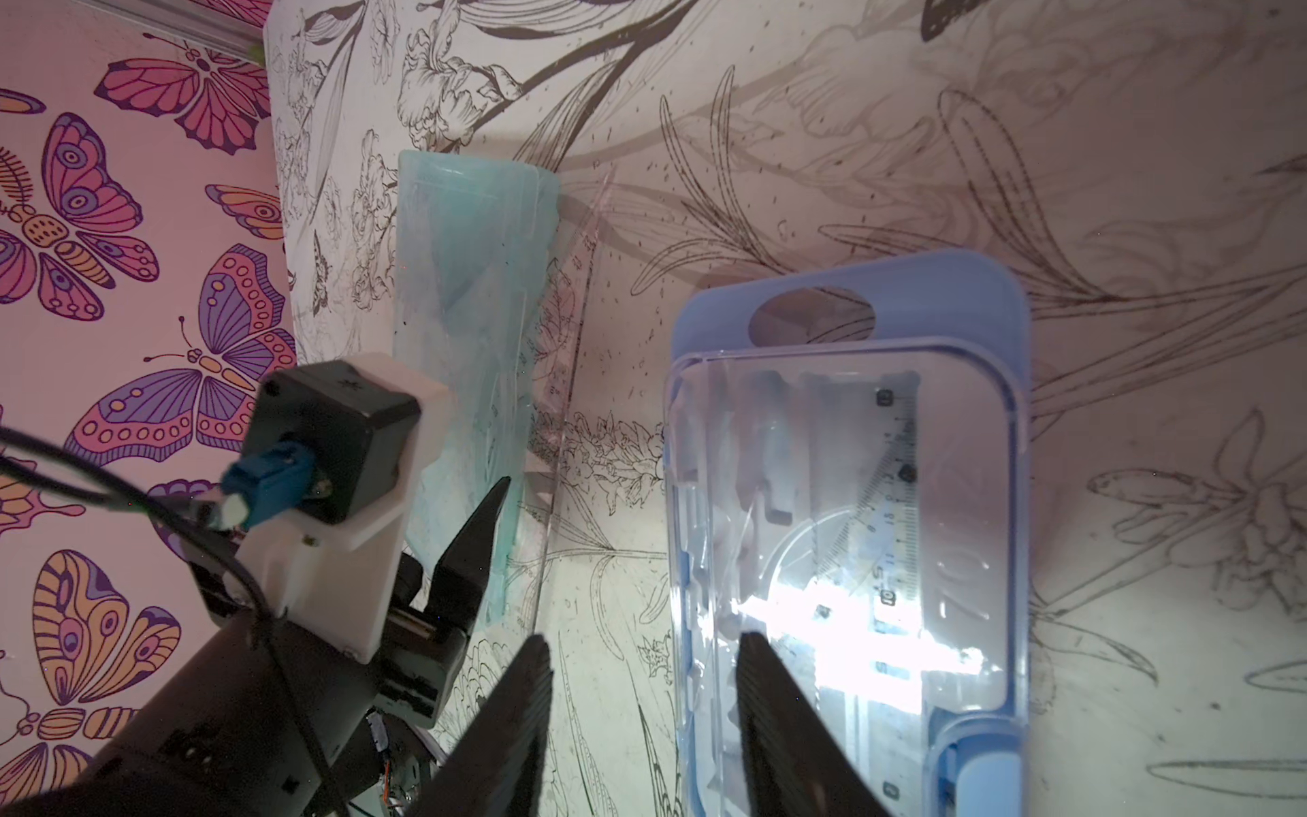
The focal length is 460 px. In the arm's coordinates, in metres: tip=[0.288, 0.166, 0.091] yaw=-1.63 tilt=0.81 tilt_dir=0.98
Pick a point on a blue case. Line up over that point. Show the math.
Blue case: at (846, 455)
Spot straight below the gripper: (789, 556)
Error right in the picture ≈ 0.017 m
Error up in the picture ≈ 0.033 m
Picture right, in the arm's axes = (cos(yaw), sin(yaw)) = (cos(-1.63), sin(-1.63)) = (-0.059, -0.998)
Picture up, in the arm's axes = (-sin(yaw), cos(yaw)) = (0.998, -0.059)
Move = error right × picture right + error up × picture up = 0.017 × (-0.059, -0.998) + 0.033 × (0.998, -0.059) = (0.032, -0.019) m
Goal = tip + move = (0.288, 0.166) + (0.032, -0.019) = (0.320, 0.147) m
Length of the move = √(0.032² + (-0.019)²) = 0.037 m
Lined up to begin with (within 0.02 m)? 0.037 ≥ 0.02, so no
